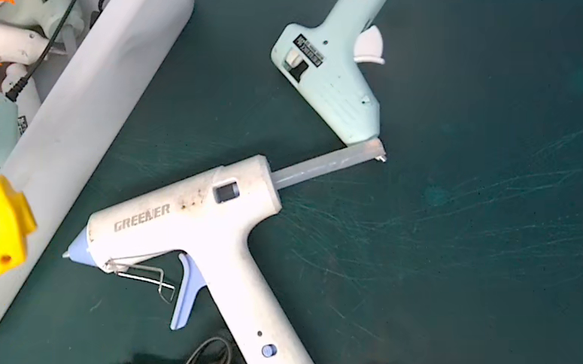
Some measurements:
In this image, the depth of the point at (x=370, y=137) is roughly 38.2 centimetres.
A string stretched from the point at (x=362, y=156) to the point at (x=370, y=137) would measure 1.7 centimetres.
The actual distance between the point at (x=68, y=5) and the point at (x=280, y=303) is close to 29.5 centimetres.
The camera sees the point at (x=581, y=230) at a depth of 37.3 centimetres.
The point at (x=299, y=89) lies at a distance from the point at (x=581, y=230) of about 18.8 centimetres.
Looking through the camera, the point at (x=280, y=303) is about 37.4 centimetres away.
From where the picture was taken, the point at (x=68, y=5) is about 41.3 centimetres away.
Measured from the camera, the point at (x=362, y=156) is 37.3 centimetres away.
